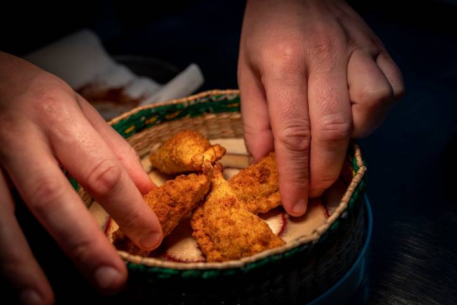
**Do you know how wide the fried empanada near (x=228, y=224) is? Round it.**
4 centimetres

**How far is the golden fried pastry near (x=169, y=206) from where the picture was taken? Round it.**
35 centimetres

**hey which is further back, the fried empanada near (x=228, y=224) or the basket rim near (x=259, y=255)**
the fried empanada

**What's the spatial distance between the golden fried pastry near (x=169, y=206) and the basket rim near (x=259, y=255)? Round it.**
8 centimetres

